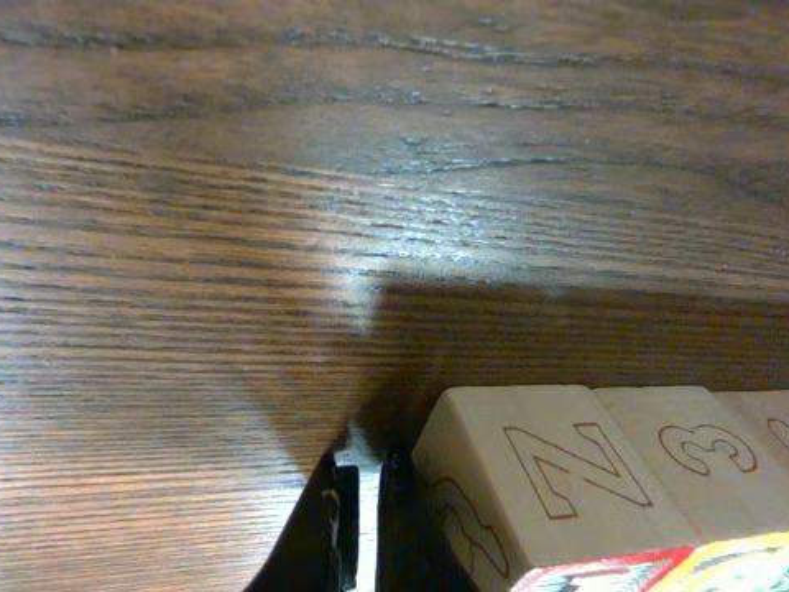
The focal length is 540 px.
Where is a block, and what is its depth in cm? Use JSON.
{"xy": [556, 510], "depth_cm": 7.3}
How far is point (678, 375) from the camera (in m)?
0.100
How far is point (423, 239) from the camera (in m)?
0.068
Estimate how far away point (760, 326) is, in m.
0.096
